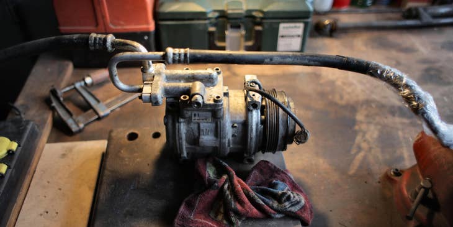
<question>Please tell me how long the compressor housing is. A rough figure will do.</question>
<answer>11 inches.</answer>
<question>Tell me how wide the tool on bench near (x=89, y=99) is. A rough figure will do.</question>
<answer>4 inches.</answer>
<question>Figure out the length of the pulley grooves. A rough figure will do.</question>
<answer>4 inches.</answer>
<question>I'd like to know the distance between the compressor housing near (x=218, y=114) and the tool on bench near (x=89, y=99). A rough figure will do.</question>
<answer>19 inches.</answer>
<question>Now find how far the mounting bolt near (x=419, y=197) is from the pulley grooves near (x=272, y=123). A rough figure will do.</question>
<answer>13 inches.</answer>
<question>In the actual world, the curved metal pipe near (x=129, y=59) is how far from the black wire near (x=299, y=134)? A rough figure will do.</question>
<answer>13 inches.</answer>
